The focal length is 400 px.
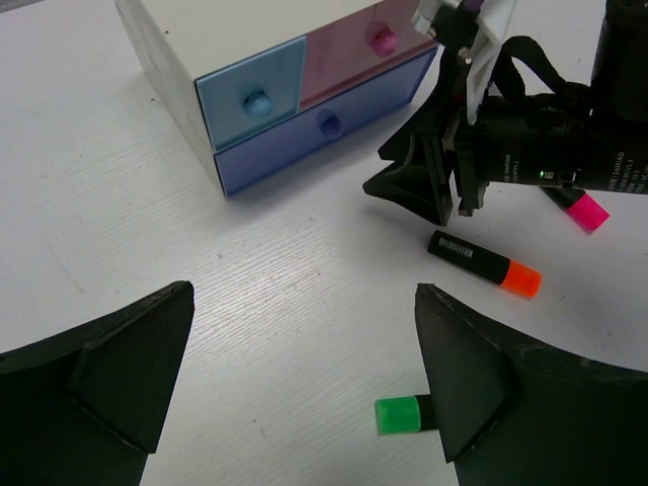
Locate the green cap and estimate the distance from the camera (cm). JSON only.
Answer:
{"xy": [400, 415], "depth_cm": 31.2}

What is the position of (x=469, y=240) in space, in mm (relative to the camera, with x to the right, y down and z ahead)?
(148, -6, 384)

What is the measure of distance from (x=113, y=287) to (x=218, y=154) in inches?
5.81

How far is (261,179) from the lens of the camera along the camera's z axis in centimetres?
38.0

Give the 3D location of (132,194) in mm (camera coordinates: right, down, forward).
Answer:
(-169, -48, 362)

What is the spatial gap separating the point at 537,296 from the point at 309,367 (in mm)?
225

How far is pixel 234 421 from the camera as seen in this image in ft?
1.028

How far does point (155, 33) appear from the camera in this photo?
9.71 inches

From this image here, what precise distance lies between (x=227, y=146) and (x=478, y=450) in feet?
0.853

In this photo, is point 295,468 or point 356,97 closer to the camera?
point 295,468

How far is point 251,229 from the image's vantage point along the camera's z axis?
14.34 inches

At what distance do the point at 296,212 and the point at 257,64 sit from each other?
0.159 meters

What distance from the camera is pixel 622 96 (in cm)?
19.2

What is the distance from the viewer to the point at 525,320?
36.5 cm

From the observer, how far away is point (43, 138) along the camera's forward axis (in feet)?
1.215

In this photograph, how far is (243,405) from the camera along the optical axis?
0.317 metres

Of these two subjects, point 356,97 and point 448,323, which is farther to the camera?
point 356,97

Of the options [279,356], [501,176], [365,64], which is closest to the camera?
[501,176]
